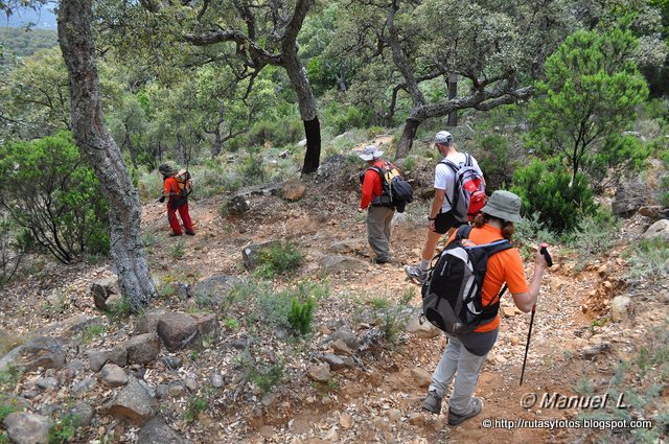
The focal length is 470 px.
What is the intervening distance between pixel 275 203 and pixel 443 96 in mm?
15503

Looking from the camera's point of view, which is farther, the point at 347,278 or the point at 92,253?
the point at 92,253

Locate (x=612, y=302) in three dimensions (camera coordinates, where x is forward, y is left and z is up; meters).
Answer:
(4.80, -2.84, -0.82)

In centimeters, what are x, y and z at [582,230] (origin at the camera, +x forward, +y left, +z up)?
(696, -368, -12)

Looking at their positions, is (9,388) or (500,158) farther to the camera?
(500,158)

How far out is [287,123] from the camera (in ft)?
74.2

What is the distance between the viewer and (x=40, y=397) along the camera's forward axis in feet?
11.9

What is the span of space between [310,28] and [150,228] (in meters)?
30.8

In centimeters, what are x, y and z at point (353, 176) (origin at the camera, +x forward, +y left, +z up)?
(1049, -43, 103)

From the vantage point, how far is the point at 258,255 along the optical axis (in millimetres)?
7145

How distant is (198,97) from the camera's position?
19.3 metres

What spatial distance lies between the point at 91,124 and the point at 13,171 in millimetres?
3611

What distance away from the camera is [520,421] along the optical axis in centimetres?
359

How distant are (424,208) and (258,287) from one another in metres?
4.44

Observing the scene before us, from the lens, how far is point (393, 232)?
8.23 m

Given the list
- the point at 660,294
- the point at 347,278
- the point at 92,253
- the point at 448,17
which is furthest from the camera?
the point at 448,17

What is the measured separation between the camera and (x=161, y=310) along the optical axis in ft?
15.5

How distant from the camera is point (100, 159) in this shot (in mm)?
4508

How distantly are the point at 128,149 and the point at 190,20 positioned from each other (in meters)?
24.3

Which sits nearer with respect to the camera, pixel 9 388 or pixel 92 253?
pixel 9 388

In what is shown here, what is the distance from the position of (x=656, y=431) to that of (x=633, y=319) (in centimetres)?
180

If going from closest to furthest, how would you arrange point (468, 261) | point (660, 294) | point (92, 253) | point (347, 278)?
point (468, 261)
point (660, 294)
point (347, 278)
point (92, 253)

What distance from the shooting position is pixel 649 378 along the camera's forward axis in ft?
11.3
